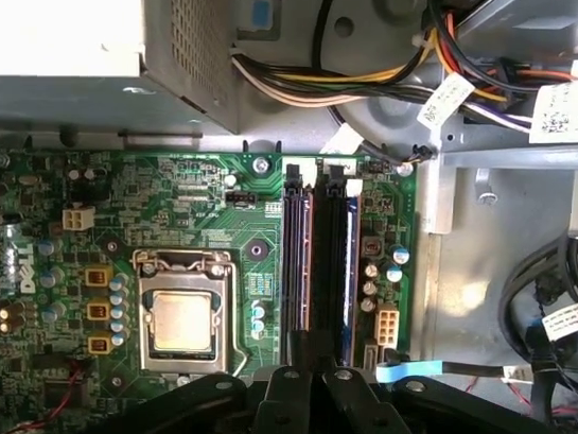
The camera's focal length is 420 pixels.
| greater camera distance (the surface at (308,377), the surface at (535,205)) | the surface at (535,205) |
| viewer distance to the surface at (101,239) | 213mm |
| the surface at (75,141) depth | 211mm |
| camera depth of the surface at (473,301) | 240mm |
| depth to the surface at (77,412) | 225mm |
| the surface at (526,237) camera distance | 236mm |
